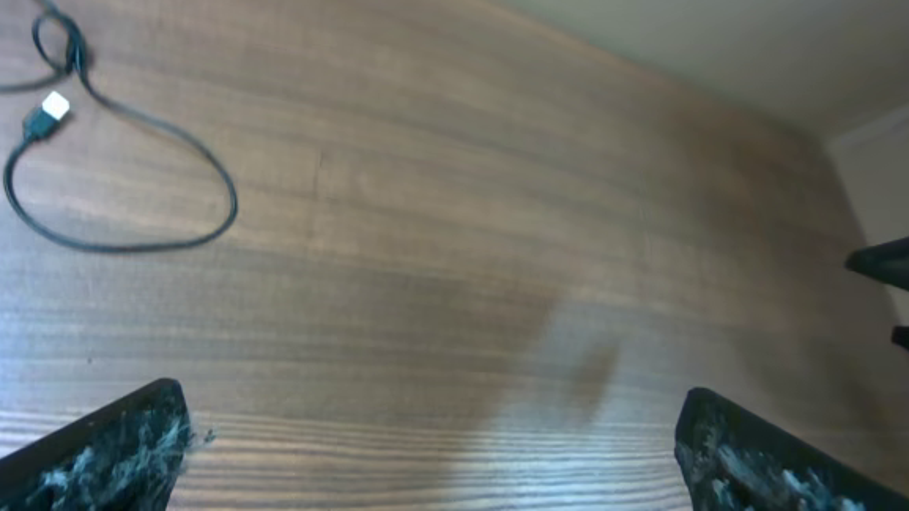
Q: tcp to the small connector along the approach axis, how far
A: 27.1 centimetres
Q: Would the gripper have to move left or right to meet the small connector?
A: Left
